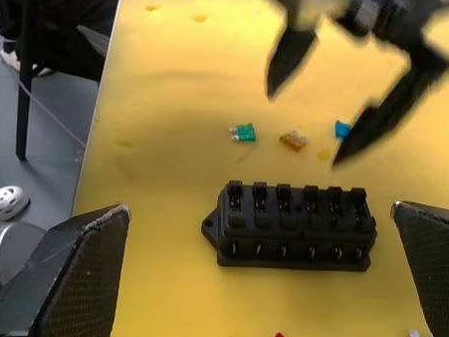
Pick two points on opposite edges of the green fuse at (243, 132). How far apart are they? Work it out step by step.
True size ≈ 2.0 cm
Edge pixels: (230, 132), (255, 132)
Apparent size = 255 - 230 = 25 px
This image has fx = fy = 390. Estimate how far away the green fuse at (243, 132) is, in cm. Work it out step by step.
Distance from the camera = focal length · true size / apparent size = 390 · 2.0 / 25 = 31.2 cm
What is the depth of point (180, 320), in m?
0.214
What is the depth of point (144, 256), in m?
0.239
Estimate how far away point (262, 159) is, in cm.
30.4
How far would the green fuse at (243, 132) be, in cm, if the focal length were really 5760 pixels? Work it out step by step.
Distance from the camera = focal length · true size / apparent size = 5760 · 2.0 / 25 = 460.8 cm
